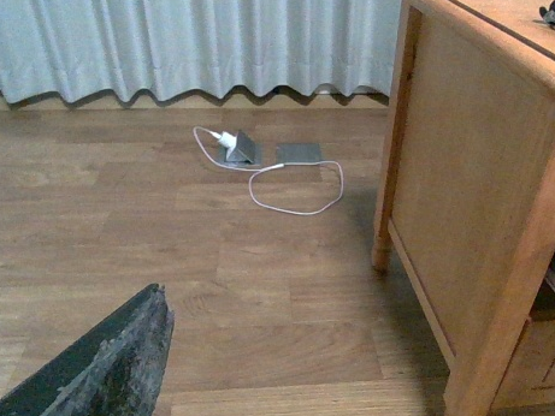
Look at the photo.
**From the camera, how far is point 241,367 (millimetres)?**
~764 millimetres

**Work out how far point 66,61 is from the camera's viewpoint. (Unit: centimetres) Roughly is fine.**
~156 centimetres

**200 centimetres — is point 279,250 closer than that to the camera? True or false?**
true

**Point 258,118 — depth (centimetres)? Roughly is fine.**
~162 centimetres

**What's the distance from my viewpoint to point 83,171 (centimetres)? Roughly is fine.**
~132 centimetres

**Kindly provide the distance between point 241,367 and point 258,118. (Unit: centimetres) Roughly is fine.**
~102 centimetres

